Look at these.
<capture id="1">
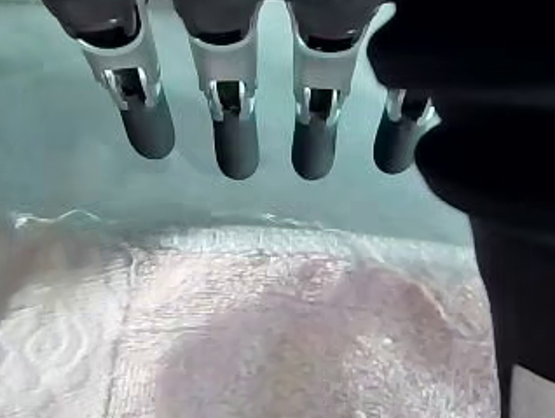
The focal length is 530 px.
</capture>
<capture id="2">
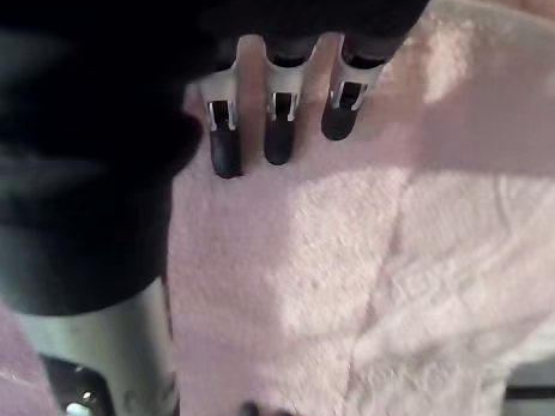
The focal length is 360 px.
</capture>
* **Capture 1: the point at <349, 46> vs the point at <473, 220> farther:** the point at <349, 46>
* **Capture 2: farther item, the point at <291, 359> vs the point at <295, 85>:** the point at <291, 359>
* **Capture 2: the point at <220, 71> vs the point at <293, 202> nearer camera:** the point at <220, 71>
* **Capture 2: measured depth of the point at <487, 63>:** 0.202 m
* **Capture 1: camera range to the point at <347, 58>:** 0.144 m
